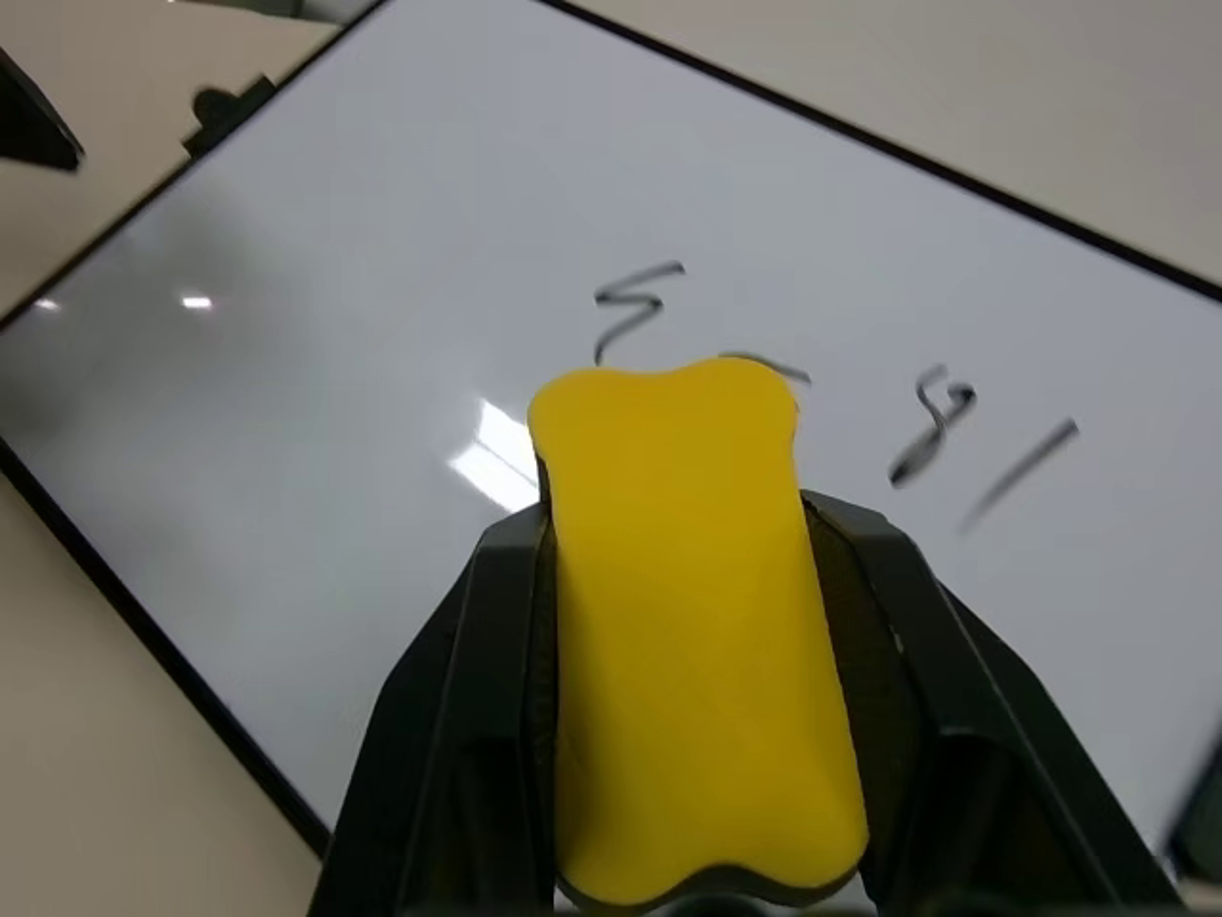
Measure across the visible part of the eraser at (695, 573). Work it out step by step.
Real size ≈ 6.0 cm
Edges: (682, 368), (714, 867)
Apparent size = √((714 − 682)² + (867 − 368)²) = 500 px
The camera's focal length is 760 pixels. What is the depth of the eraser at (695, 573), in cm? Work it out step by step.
Distance = focal length × real size ÷ apparent size = 760 × 6.0 ÷ 500 = 9.1 cm
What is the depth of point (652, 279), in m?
0.190
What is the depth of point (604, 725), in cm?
7.8
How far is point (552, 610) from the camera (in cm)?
8.2
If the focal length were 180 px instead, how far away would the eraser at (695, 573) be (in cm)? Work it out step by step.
Distance = focal length × real size ÷ apparent size = 180 × 6.0 ÷ 500 = 2.2 cm
